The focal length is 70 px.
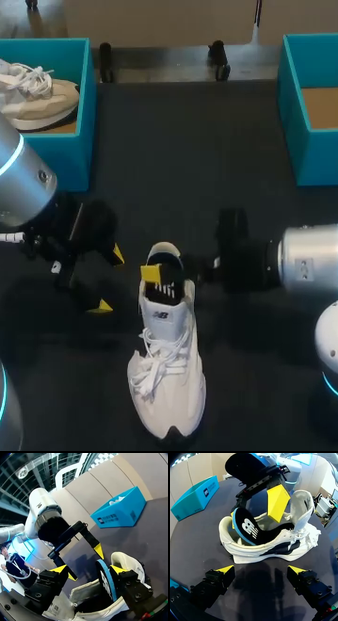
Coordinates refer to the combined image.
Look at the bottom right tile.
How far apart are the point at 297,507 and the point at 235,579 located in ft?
0.728

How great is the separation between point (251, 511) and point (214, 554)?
22.0cm

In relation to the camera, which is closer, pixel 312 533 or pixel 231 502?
pixel 312 533

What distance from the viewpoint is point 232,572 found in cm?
9.1

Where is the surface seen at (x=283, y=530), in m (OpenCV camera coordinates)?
(0.046, -0.010, 0.108)

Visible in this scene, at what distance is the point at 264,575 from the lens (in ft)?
0.579

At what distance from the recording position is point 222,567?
0.190m

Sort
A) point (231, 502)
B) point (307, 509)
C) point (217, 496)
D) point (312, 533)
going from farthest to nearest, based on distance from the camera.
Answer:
point (217, 496)
point (231, 502)
point (312, 533)
point (307, 509)

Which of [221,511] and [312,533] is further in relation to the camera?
[221,511]

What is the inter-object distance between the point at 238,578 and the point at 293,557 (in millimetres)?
159

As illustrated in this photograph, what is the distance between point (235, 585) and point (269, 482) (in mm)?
241

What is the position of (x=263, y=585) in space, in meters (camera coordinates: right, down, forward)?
(0.021, 0.127, 0.161)

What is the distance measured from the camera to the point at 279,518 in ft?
0.266

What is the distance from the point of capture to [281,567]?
184mm

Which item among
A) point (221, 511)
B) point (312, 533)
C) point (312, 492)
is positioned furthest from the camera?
point (312, 492)

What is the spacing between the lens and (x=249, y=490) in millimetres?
136

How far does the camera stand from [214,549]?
0.219 meters

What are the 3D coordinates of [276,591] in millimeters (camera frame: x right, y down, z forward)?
(57, 144, 150)

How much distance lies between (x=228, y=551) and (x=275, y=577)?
0.449 ft

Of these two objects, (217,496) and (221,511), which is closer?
(221,511)

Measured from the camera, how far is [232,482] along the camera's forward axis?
0.575 meters

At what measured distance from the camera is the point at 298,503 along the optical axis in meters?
0.103

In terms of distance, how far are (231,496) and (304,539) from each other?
44.1 cm
